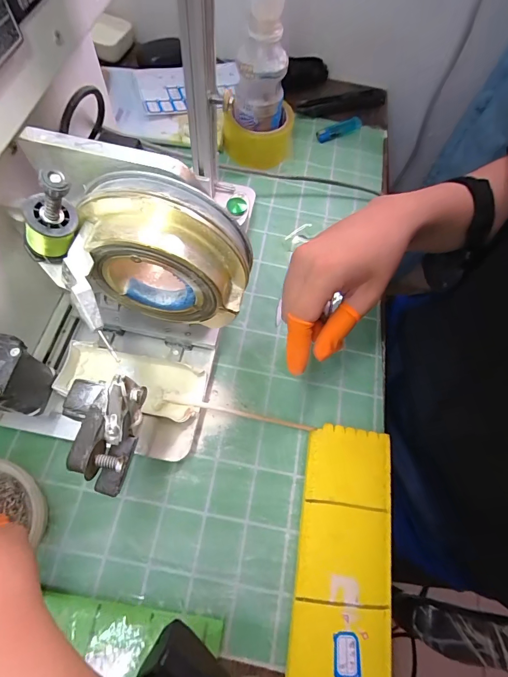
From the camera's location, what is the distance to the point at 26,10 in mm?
202

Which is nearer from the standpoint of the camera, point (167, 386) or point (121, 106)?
point (167, 386)

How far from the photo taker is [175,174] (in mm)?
199

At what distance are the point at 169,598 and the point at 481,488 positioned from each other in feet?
0.885

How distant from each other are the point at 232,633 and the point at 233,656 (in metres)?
0.015

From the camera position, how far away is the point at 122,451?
23.0 centimetres

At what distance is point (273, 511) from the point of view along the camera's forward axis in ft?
1.041

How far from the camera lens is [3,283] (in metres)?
0.281

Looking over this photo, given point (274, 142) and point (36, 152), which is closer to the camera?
point (36, 152)

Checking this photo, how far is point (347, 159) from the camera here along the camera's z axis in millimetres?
517

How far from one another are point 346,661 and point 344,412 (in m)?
0.199

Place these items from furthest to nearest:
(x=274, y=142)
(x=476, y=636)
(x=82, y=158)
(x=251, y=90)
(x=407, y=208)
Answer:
(x=274, y=142) > (x=251, y=90) > (x=476, y=636) > (x=407, y=208) > (x=82, y=158)

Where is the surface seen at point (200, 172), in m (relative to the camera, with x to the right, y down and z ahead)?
(-0.062, -0.193, 0.395)

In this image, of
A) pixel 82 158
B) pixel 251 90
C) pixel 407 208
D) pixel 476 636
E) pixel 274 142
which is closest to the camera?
pixel 82 158

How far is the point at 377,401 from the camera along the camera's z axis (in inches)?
14.51

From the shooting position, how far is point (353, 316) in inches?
11.17

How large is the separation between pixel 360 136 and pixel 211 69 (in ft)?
1.045

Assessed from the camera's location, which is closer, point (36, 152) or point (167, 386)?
point (36, 152)

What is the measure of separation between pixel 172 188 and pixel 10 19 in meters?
0.127

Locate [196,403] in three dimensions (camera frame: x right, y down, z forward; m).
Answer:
(-0.055, 0.062, 0.324)

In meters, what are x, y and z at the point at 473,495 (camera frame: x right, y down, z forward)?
(0.177, 0.126, 0.274)

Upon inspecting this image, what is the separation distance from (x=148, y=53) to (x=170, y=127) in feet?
0.520

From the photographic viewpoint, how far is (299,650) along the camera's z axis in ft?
0.870
